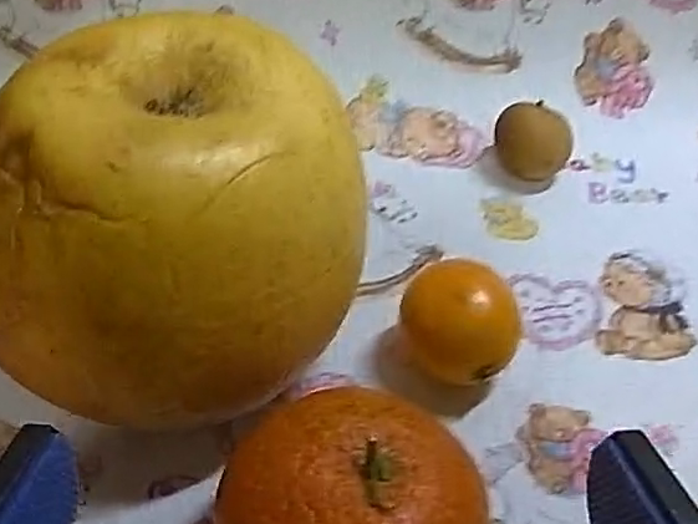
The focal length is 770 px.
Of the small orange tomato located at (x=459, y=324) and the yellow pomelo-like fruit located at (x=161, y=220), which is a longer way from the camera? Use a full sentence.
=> Measured from the camera, the farther of the small orange tomato located at (x=459, y=324) and the yellow pomelo-like fruit located at (x=161, y=220) is the small orange tomato.
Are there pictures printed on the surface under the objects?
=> Yes, the surface has cartoon pictures printed on it.
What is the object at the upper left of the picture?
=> A large yellow fruit
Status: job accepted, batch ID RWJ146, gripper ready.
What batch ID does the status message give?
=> The batch ID is RWJ146.
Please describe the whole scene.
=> Four round, fruit-like objects of different sizes rest on a white surface printed with cartoon bears. There is a large yellow one, an orange one with a green stem, a smaller shiny orange one and a small brown one. Two dark blue gripper tips show at the bottom corners.
